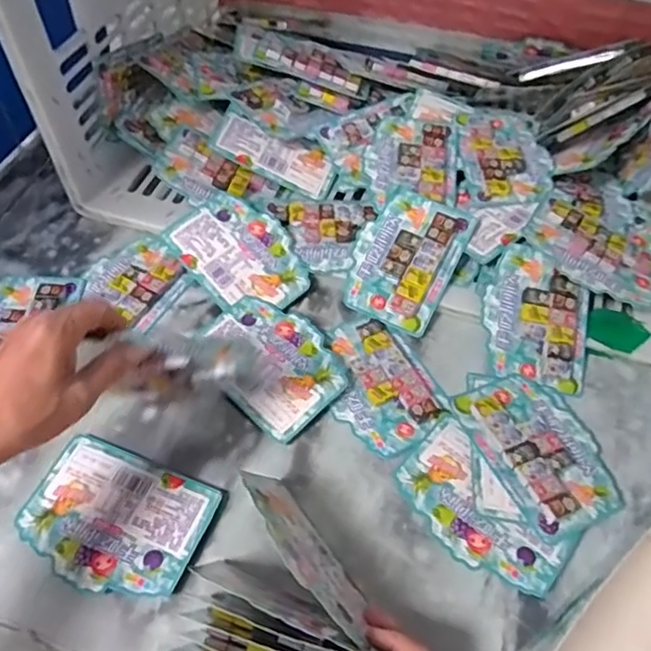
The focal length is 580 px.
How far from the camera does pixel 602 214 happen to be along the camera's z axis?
64.5 cm

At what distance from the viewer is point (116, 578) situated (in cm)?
44.3

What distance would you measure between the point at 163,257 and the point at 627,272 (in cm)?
47.9

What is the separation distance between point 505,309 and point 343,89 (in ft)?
1.118

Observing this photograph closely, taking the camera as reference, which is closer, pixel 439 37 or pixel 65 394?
pixel 65 394

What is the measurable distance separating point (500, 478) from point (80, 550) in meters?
0.340

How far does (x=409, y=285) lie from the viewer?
59.2 centimetres

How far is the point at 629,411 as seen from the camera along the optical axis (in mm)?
545

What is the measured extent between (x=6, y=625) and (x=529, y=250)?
0.554 m

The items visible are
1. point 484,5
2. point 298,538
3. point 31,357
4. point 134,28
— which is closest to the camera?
point 31,357

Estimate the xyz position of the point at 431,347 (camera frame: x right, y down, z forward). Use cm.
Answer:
(10.9, 2.3, 59.7)

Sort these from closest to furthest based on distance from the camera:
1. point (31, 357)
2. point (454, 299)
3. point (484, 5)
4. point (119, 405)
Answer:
1. point (31, 357)
2. point (119, 405)
3. point (454, 299)
4. point (484, 5)

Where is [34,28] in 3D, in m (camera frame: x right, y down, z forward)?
(-0.259, -0.265, 0.524)

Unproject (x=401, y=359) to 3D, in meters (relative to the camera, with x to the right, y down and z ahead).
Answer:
(0.073, 0.033, 0.560)

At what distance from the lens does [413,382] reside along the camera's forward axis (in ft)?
1.798

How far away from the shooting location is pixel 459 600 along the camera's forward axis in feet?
1.479

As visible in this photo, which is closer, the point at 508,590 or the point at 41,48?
the point at 508,590

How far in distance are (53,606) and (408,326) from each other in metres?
0.388

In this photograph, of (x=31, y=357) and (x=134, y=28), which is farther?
(x=134, y=28)

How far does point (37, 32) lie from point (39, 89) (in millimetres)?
50

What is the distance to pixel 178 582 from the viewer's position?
1.462 feet

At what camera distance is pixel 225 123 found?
0.672 metres

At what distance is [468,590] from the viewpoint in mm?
454
